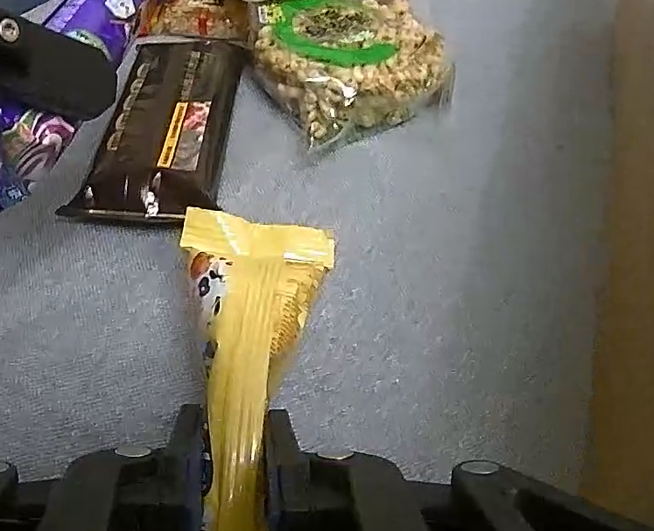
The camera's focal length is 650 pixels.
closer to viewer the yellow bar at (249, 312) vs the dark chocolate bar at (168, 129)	the yellow bar
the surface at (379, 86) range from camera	24.4 centimeters
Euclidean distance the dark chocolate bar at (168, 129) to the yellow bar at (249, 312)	11.7 centimeters
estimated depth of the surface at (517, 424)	18.3 centimeters
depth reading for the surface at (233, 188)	23.4 centimeters
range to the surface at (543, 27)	33.3 centimeters
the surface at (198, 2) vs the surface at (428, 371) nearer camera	the surface at (428, 371)
